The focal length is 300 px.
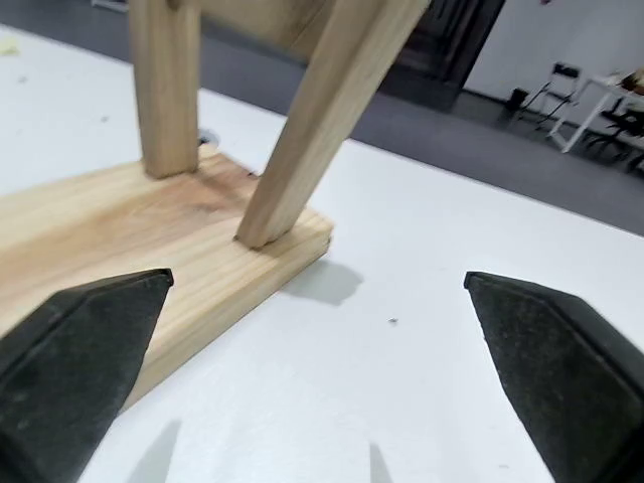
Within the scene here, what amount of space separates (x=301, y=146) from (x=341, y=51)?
41 millimetres

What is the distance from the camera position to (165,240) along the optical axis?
0.18 meters

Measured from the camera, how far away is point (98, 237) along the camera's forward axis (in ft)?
0.55

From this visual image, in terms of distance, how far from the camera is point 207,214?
0.660 feet

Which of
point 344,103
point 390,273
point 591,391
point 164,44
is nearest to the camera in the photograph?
point 591,391

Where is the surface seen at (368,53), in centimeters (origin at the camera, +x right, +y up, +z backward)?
(1.9, 8.0, -12.0)

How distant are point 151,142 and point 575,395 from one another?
23.9 centimetres

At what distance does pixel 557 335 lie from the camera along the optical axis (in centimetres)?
6.2

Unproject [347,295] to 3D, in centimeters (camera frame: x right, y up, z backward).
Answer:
(1.9, -2.5, -20.6)

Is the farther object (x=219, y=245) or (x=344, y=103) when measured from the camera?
(x=219, y=245)

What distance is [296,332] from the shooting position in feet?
0.58

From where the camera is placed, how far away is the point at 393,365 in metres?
0.18

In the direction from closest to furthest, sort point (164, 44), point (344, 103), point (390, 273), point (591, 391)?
point (591, 391), point (344, 103), point (164, 44), point (390, 273)

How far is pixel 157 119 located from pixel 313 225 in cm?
12.0

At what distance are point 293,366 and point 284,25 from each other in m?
0.16

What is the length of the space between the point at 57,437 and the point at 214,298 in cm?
10.0

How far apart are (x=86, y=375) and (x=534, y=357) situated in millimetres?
96

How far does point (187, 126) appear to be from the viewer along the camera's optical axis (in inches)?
8.35

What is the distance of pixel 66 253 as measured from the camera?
15.7cm

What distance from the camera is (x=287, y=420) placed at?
143mm

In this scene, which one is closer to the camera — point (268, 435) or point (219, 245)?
point (268, 435)

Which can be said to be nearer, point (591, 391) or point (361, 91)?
point (591, 391)

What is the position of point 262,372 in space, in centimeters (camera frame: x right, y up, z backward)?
(-3.0, -5.8, -15.6)
